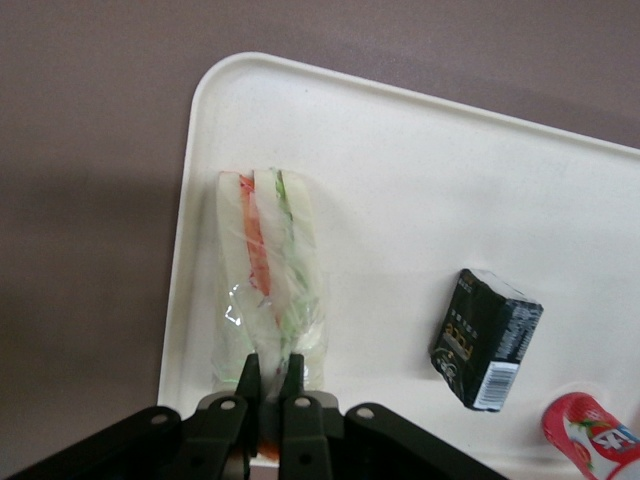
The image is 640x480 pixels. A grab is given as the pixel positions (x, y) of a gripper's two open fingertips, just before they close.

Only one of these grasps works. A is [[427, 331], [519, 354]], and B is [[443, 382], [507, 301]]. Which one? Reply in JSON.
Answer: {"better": "A", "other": "finger_hits_object"}

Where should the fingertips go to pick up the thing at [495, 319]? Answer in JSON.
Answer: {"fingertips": [[447, 390], [518, 276]]}

